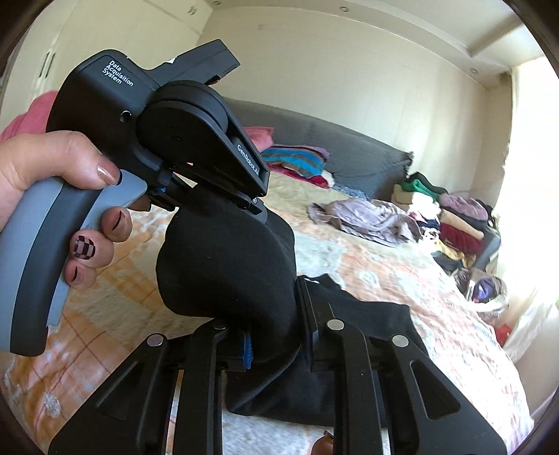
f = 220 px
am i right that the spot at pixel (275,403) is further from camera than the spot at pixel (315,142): no
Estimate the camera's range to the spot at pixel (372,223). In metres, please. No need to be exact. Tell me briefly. Somewhere near 0.8 m.
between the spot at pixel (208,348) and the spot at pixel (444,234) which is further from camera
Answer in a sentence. The spot at pixel (444,234) lies farther out.
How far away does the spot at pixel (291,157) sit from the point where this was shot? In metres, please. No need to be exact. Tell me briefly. Around 1.7 m.
